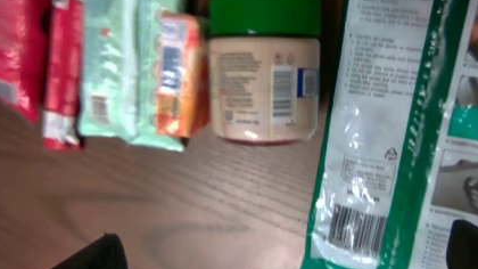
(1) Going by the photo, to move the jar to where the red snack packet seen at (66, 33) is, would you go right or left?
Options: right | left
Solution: left
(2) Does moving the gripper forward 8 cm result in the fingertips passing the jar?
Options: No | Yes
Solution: No
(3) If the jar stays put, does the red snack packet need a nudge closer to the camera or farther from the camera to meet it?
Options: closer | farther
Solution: closer
